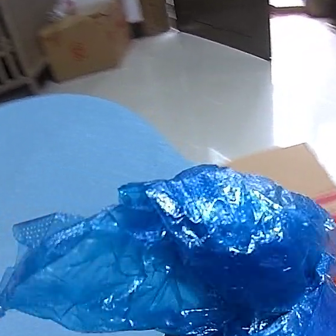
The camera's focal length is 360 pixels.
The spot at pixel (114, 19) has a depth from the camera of 211.9 cm.
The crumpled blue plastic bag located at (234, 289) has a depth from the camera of 8.2 cm.
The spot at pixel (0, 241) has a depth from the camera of 37.5 cm.
